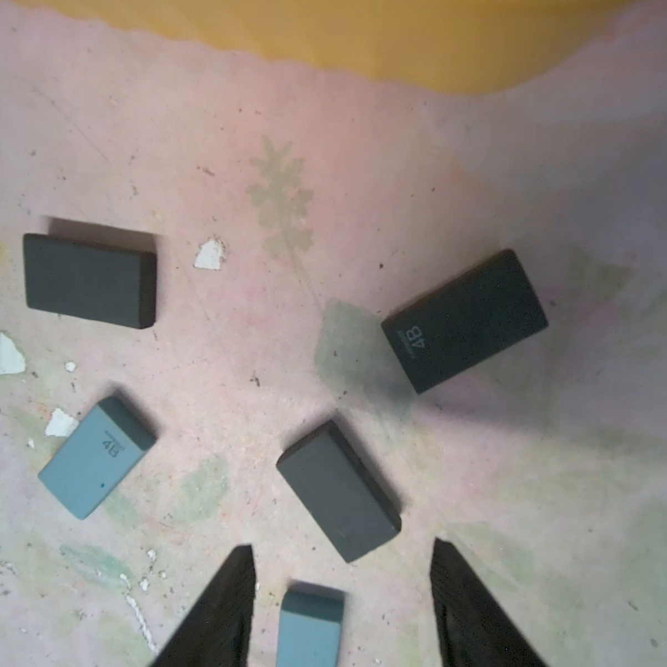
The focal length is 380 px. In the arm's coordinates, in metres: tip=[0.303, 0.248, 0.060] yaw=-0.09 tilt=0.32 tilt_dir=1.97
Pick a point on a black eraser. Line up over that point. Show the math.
Black eraser: at (338, 498)
Where the gripper would land: (351, 478)
Offset right in the picture ~ -0.004 m
Offset up in the picture ~ -0.007 m
Picture right, in the arm's axes = (cos(yaw), sin(yaw)) = (cos(-0.09), sin(-0.09)) = (0.996, -0.090)
Picture up, in the arm's axes = (-sin(yaw), cos(yaw)) = (0.090, 0.996)
Move = offset right * picture right + offset up * picture up = -0.004 * (0.996, -0.090) + (-0.007) * (0.090, 0.996) = (-0.005, -0.007) m
Target = tip + move = (0.303, 0.248) + (-0.005, -0.007) = (0.298, 0.241) m
Length of the move = sqrt((-0.005)**2 + (-0.007)**2) = 0.009 m
Lined up before the move (within 0.02 m)? 0.009 < 0.02, so yes
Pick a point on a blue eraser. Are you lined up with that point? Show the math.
Blue eraser: at (310, 626)
Where the gripper would land: (351, 478)
Offset right in the picture ~ -0.016 m
Offset up in the picture ~ -0.061 m
Picture right, in the arm's axes = (cos(yaw), sin(yaw)) = (cos(-0.09), sin(-0.09)) = (0.996, -0.090)
Picture up, in the arm's axes = (-sin(yaw), cos(yaw)) = (0.090, 0.996)
Move = offset right * picture right + offset up * picture up = -0.016 * (0.996, -0.090) + (-0.061) * (0.090, 0.996) = (-0.021, -0.059) m
Target = tip + move = (0.303, 0.248) + (-0.021, -0.059) = (0.282, 0.189) m
Length of the move = sqrt((-0.021)**2 + (-0.059)**2) = 0.063 m
Lined up (within 0.02 m)? 0.063 >= 0.02, so no
